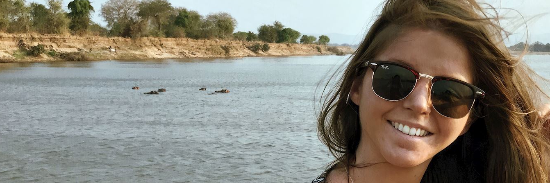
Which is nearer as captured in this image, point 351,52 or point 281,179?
point 351,52

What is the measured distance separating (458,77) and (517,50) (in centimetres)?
43

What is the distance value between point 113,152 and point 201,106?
731 centimetres

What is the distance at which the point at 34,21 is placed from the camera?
68.2m

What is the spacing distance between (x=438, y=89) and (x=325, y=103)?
0.71 meters

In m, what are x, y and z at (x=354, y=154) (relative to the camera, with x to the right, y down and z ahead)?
(0.26, 0.20, 1.81)

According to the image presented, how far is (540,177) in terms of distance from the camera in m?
1.90

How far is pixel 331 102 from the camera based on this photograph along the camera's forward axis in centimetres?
204

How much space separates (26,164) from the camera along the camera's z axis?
7.93 m

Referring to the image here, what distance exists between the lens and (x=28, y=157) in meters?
8.46

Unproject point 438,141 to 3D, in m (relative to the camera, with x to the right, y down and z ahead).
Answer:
(0.48, 0.15, 1.66)

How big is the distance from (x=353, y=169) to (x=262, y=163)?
6384mm

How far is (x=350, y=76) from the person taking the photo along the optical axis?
5.92 ft

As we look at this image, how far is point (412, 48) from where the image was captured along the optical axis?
5.37 feet

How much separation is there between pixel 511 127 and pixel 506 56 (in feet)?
0.88

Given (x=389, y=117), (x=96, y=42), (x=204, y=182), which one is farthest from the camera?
(x=96, y=42)

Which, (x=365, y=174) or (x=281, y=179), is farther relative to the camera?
(x=281, y=179)

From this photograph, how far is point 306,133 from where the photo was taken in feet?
36.3

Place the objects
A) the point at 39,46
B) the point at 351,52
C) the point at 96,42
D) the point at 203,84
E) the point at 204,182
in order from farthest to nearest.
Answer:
1. the point at 96,42
2. the point at 39,46
3. the point at 203,84
4. the point at 204,182
5. the point at 351,52

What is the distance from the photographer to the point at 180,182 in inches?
278

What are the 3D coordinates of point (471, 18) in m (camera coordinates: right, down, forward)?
(0.57, -0.21, 1.63)

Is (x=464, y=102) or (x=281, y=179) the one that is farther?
(x=281, y=179)

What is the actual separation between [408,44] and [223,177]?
5.85 m
